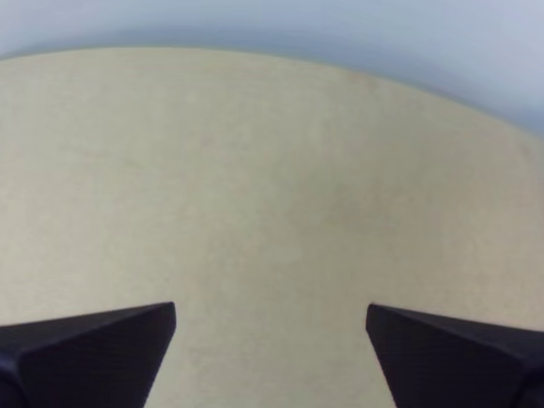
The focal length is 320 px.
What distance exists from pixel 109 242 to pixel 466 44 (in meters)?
0.477

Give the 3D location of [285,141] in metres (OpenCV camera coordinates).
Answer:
(0.013, -0.061, 0.313)

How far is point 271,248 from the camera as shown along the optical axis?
0.901 ft

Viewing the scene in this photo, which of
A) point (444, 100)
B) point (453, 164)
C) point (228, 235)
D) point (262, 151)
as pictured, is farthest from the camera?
point (444, 100)

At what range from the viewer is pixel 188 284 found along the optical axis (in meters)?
0.251

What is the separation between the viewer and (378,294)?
0.913 ft

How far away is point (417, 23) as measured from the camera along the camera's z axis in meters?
0.324

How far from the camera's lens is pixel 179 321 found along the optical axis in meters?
0.240

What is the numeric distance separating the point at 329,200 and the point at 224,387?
19.0cm

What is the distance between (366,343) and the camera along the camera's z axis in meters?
0.261

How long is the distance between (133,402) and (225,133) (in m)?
0.263

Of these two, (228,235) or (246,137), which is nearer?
(228,235)

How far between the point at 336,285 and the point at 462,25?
13.94 inches

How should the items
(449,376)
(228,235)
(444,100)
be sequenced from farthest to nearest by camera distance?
(444,100)
(228,235)
(449,376)

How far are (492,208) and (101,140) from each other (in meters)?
0.454

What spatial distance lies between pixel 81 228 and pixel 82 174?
0.053 metres

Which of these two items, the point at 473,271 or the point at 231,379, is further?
the point at 473,271

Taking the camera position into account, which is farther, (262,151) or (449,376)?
(262,151)

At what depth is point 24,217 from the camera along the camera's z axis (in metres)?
0.239

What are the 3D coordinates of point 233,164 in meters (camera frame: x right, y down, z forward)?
(-0.035, -0.036, 0.294)

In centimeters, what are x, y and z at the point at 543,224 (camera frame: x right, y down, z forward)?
(41.2, 2.0, 36.3)

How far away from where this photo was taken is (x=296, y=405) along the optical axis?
232mm

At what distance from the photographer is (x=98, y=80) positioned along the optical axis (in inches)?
11.83
